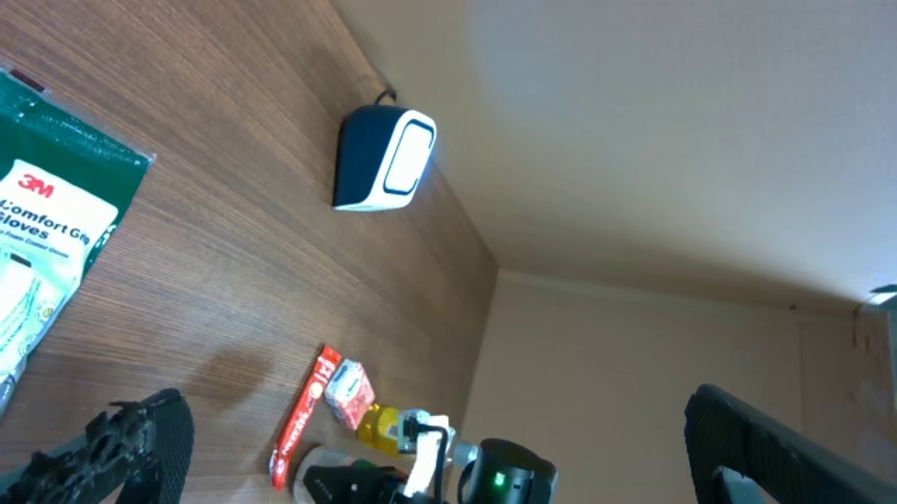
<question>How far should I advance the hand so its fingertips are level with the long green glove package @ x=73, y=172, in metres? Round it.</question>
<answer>0.19 m</answer>
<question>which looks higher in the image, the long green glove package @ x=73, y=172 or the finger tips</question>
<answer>The long green glove package @ x=73, y=172</answer>
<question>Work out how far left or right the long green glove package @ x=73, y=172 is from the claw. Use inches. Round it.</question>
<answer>Left: 9 in</answer>
